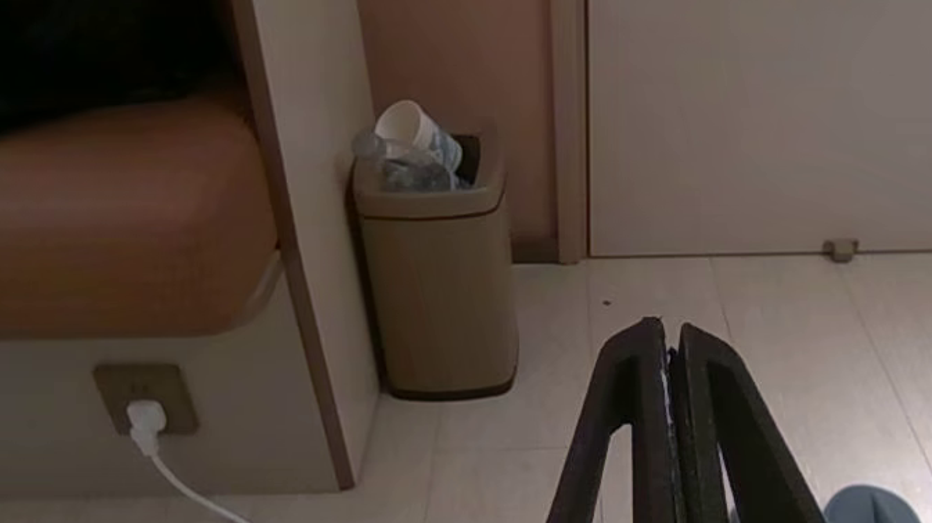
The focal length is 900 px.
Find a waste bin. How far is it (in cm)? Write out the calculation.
Pixel: (435, 231)
Opposite edges: (369, 282), (510, 257)
Apparent size = √((510 - 369)² + (282 - 257)²) = 143 px
Actual size ≈ 16.7 cm
Depth = focal length × actual size / apparent size = 900 × 16.7 / 143 = 105.1 cm
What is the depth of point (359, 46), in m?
1.10
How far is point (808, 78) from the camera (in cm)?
124.4
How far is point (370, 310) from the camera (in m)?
1.12
